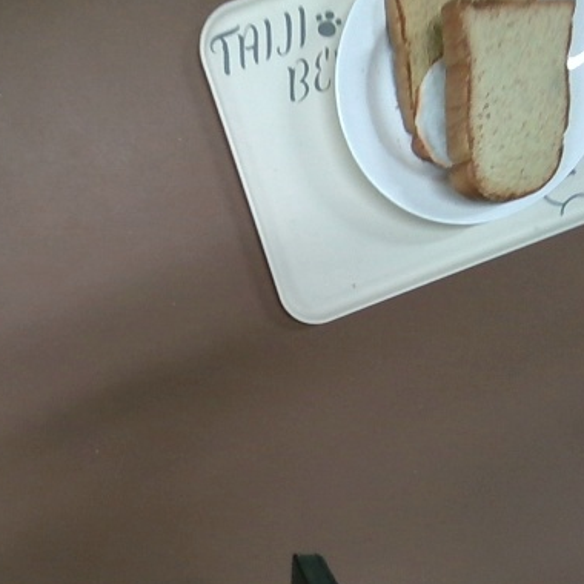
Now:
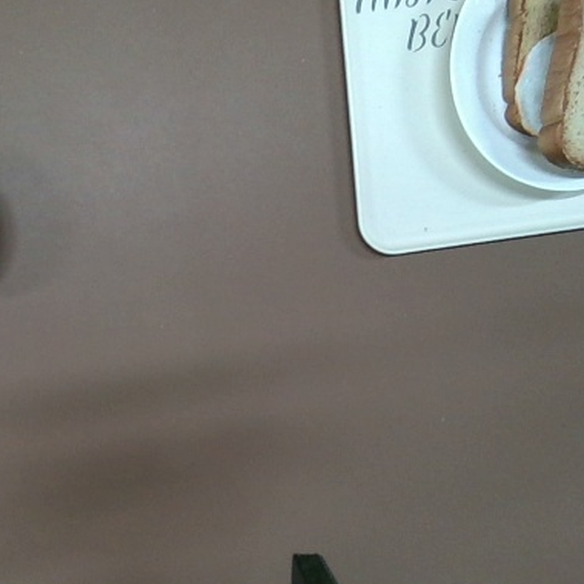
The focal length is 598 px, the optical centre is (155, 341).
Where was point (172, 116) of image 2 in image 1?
[52, 231]
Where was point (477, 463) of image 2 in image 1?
[460, 510]
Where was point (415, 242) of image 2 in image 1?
[346, 302]
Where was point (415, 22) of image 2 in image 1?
[293, 70]
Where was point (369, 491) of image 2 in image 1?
[354, 564]
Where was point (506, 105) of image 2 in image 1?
[410, 138]
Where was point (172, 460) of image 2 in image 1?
[141, 581]
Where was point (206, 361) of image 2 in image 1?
[152, 476]
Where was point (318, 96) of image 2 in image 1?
[206, 173]
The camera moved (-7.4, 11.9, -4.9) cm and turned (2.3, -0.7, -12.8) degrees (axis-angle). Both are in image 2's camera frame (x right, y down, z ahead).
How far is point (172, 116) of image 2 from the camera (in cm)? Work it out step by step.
Match in image 1: (52, 231)
Lens distortion: small
Without the rotation = (52, 231) rotated by (-2.3, 0.7, 12.8) degrees = (84, 237)
Shift in y = 237 - 116 = 121 px
Pixels from centre = 237 - 341 = -104 px
Depth = (focal length * move down - pixels from centre * move ahead) / shift = (598 * 11.9 - (-104) * (-4.9)) / 121 = (7116.2 - 509.6) / 121 = 6606.6 / 121 = 54.6 cm
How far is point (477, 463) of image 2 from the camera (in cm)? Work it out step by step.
Match in image 1: (460, 510)
Lens distortion: small
Without the rotation = (460, 510) rotated by (-2.3, 0.7, 12.8) degrees = (425, 603)
Shift in y = 603 - 463 = 140 px
Pixels from centre = 603 - 341 = 262 px
Depth = (focal length * move down - pixels from centre * move ahead) / shift = (598 * 11.9 - 262 * (-4.9)) / 140 = (7116.2 - (-1283.8)) / 140 = 8400 / 140 = 60.0 cm
